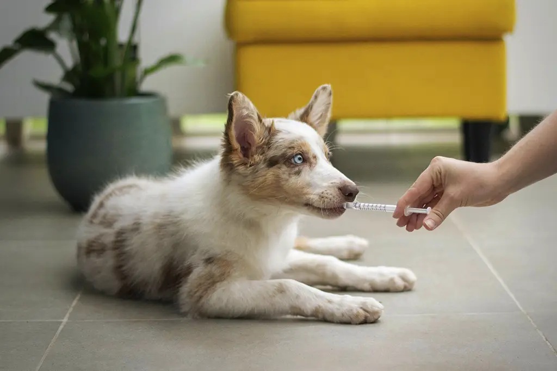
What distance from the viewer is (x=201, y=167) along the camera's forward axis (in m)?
2.28

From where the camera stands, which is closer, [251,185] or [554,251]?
[251,185]

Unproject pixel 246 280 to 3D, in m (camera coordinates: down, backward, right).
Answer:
(0.26, -1.99, -0.09)

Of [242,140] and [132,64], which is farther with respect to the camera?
[132,64]

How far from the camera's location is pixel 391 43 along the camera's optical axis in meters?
3.38

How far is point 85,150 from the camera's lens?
308 centimetres

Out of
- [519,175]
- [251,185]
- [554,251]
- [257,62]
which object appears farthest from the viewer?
[257,62]

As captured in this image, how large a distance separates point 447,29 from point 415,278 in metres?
1.52

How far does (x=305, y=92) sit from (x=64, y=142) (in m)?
1.11

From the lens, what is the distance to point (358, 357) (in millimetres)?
1745

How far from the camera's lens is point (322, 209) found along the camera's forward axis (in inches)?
74.8

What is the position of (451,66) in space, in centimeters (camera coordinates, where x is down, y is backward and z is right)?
(-55, -340, 80)

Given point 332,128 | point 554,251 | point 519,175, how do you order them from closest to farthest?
1. point 519,175
2. point 554,251
3. point 332,128

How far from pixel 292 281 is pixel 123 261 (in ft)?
1.75

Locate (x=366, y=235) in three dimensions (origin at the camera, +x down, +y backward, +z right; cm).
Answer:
(19, -282, 34)

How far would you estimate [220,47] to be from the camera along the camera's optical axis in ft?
12.5

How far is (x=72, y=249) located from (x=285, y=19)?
1379 millimetres

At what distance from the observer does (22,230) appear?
291 cm

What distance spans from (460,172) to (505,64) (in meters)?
1.96

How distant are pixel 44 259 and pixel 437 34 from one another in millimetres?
1977

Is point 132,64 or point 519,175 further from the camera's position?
point 132,64

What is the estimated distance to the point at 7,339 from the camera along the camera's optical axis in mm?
1896

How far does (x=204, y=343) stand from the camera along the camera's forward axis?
184cm
